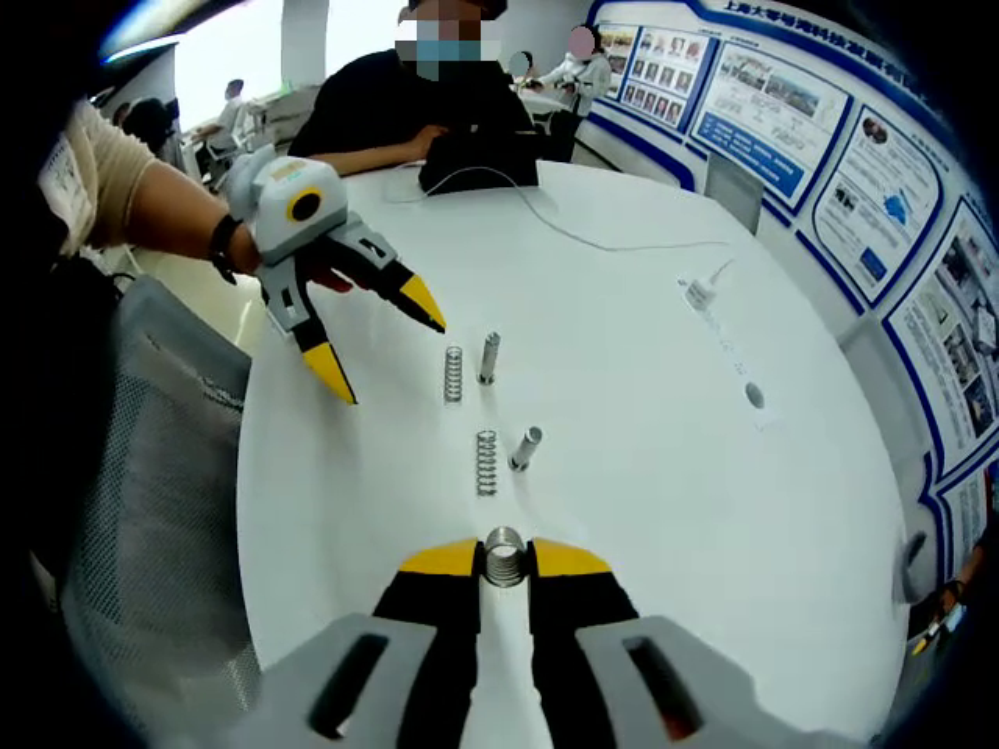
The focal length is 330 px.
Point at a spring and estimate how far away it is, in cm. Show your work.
Position in the image: (487, 437)
Edges: (487, 431), (487, 495)
Size in the image = 495 - 431 = 64 px
Actual size ~ 5.3 cm
Distance from the camera = focal length * actual size / size in the image = 330 * 5.3 / 64 = 27.3 cm
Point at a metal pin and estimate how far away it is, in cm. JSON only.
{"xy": [522, 459], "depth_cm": 24.5}
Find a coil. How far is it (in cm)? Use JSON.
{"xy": [504, 545], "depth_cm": 11.5}
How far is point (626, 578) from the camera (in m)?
0.222
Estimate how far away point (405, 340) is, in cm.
31.4
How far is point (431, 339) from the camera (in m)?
0.320
